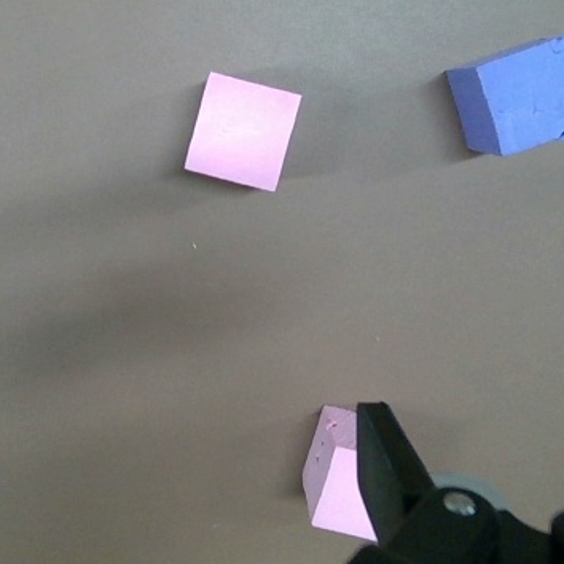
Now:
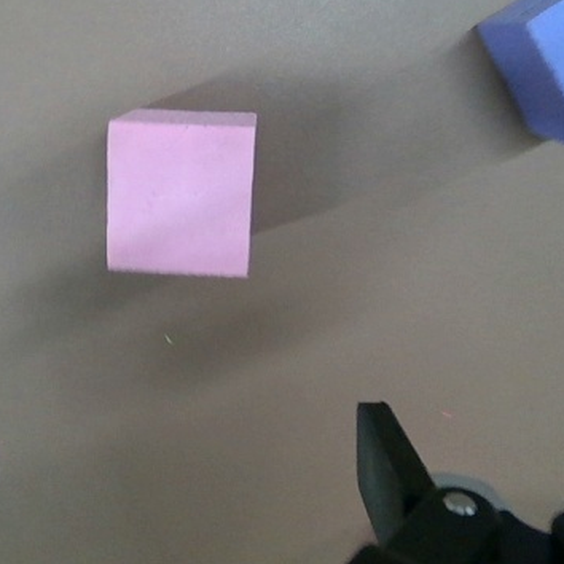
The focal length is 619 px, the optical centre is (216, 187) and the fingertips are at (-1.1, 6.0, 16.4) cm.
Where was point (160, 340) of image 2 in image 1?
[189, 245]
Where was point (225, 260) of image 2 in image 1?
[263, 178]
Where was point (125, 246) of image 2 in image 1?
[199, 155]
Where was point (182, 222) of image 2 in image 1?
[241, 147]
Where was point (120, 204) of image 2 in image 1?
[204, 128]
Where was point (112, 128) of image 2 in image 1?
[211, 77]
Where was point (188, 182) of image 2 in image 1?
[252, 121]
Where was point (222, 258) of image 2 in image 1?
[261, 176]
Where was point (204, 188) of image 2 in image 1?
[261, 127]
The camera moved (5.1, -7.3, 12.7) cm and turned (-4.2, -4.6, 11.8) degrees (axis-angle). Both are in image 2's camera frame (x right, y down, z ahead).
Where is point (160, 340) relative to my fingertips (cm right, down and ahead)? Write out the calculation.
In image 1: (189, 245)
Lens distortion: small
With the camera's turn undone = (189, 245) rotated by (4.2, 4.6, -11.8) degrees = (246, 199)
Parallax in y = 199 - 340 = -141 px
Pixels from centre = 199 - 187 = 12 px
Depth = (focal length * move down - pixels from centre * move ahead) / parallax = (619 * (-7.3) - 12 * 12.7) / (-141) = (-4518.7 - 152.4) / (-141) = -4671.1 / (-141) = 33.1 cm
Right of the camera = (x - centre x) * depth / focal length = (160 - 216) * 33.1 / 619 = -3.0 cm
Down from the camera = (y - centre y) * depth / focal length = (340 - 187) * 33.1 / 619 = 8.2 cm
From the fingertips = (right, down, depth) - fingertips = (-3.0, 8.2, 33.1) - (-1.1, 6.0, 16.4) = (-1.9, 2.2, 16.7) cm
Between the fingers? no
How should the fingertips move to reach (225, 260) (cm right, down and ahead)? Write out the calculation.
In image 1: (263, 178)
Lens distortion: small
With the camera's turn undone = (263, 178) rotated by (4.2, 4.6, -11.8) degrees = (306, 118)
Parallax in y = 118 - 260 = -142 px
Pixels from centre = 118 - 187 = -69 px
Depth = (focal length * move down - pixels from centre * move ahead) / parallax = (619 * (-7.3) - (-69) * 12.7) / (-142) = (-4518.7 - (-876.3)) / (-142) = -3642.4 / (-142) = 25.7 cm
Right of the camera = (x - centre x) * depth / focal length = (225 - 216) * 25.7 / 619 = 0.4 cm
Down from the camera = (y - centre y) * depth / focal length = (260 - 187) * 25.7 / 619 = 3.0 cm
From the fingertips = (right, down, depth) - fingertips = (0.4, 3.0, 25.7) - (-1.1, 6.0, 16.4) = (1.5, -3.0, 9.3) cm
Between the fingers? no
